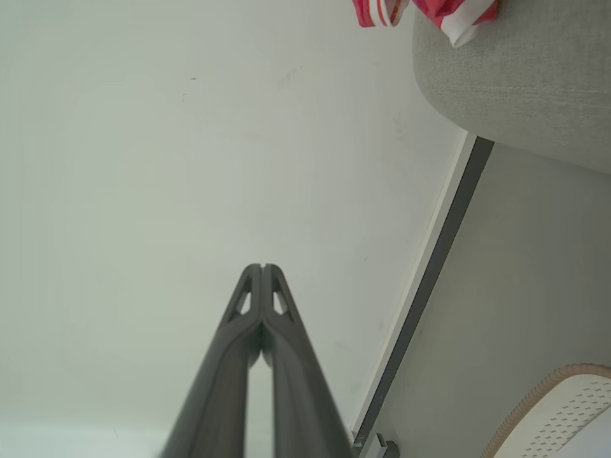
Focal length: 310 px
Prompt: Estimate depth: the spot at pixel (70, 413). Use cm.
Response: Around 81.7cm

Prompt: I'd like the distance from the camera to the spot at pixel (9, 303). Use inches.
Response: Around 25.2in

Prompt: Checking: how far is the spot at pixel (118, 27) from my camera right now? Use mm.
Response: Around 482mm

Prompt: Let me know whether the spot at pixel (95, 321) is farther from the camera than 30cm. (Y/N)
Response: Y

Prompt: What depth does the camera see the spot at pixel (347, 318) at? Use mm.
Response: Around 822mm

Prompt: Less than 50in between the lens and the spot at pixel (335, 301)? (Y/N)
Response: Y

